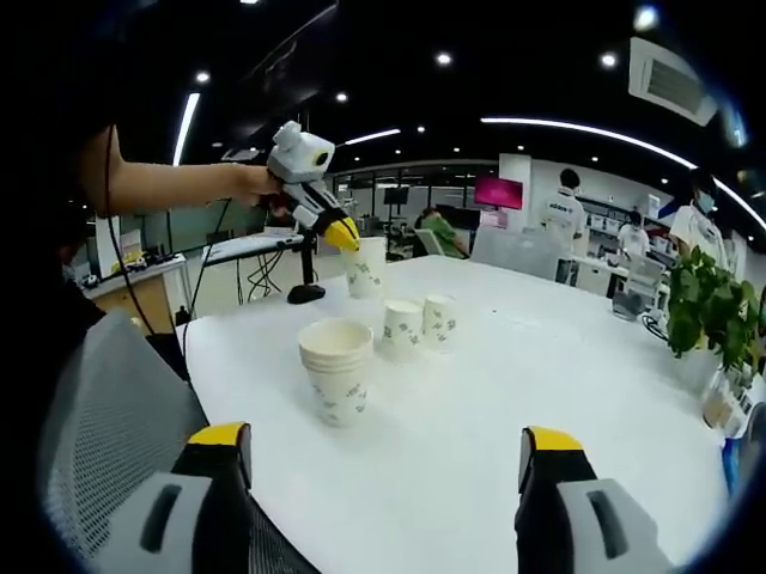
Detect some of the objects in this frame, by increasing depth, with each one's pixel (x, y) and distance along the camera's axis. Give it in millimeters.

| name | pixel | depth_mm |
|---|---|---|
| gray mesh chair | [529, 251] | 1028 |
| wooden cabinet | [591, 279] | 1958 |
| gray mesh chair | [429, 239] | 2099 |
| pink monitor screen | [496, 191] | 2590 |

